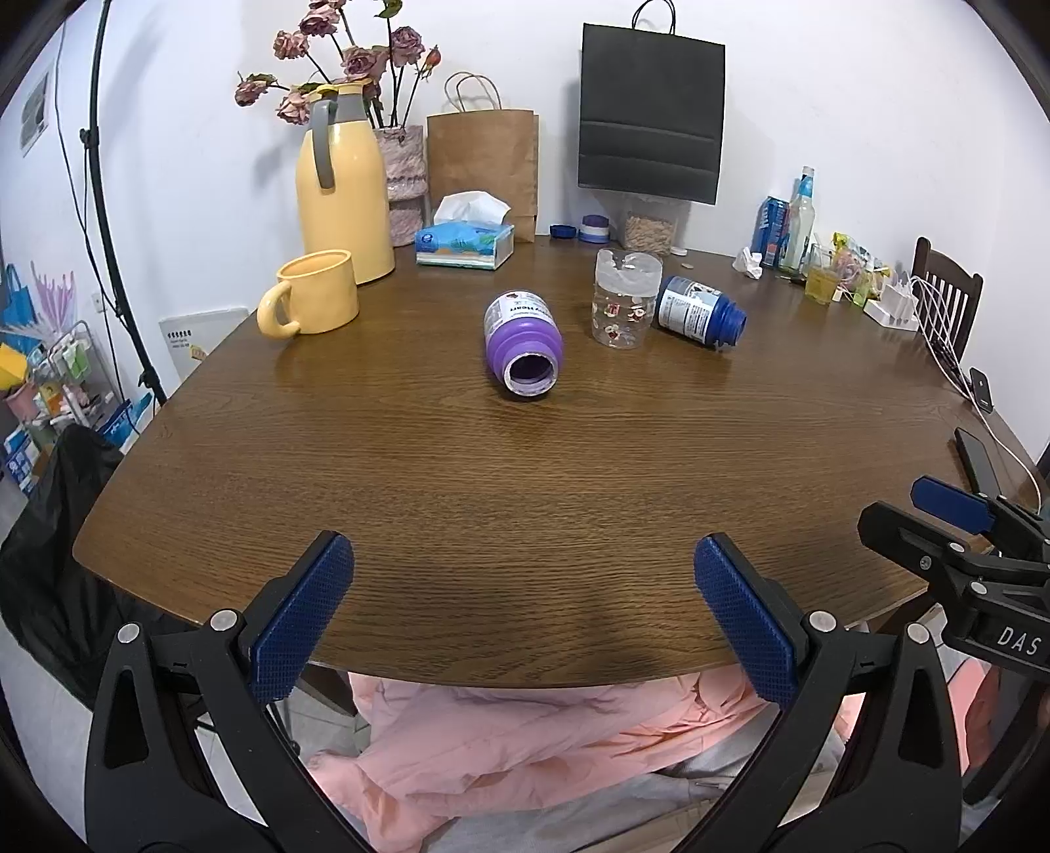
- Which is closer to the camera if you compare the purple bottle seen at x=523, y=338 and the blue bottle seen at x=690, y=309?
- The purple bottle, it seems.
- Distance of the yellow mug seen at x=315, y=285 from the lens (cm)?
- The depth is 39.0 cm.
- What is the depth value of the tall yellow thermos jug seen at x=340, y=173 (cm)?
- Close to 42.7 cm.
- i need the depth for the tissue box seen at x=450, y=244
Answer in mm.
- Looks like 563 mm.
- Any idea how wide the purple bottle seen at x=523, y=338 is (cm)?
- The purple bottle seen at x=523, y=338: about 6.0 cm.
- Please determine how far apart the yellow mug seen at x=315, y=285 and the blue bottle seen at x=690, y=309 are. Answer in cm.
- roughly 41.0 cm
